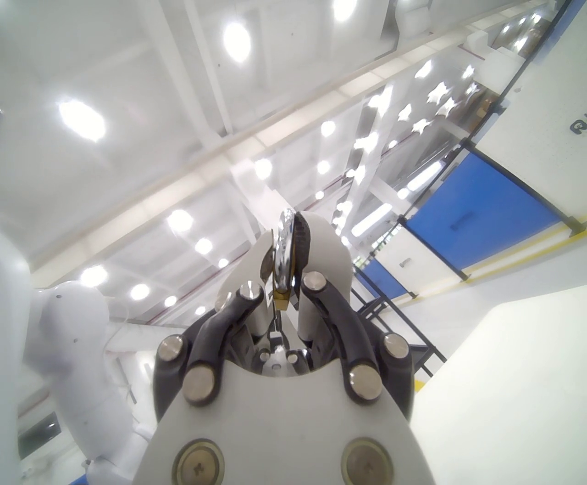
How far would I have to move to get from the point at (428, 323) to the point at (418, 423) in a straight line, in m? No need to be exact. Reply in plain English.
Roughly 2.9 metres in a straight line.
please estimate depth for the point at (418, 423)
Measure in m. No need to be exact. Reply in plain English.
The depth is 0.4 metres.
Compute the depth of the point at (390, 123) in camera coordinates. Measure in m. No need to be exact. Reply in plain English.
It's about 4.4 metres away.
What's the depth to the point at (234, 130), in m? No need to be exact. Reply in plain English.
3.4 metres, roughly.
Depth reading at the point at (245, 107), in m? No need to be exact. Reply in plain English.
Around 3.2 metres.
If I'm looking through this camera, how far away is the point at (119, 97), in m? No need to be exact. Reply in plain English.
I'd estimate 2.3 metres.
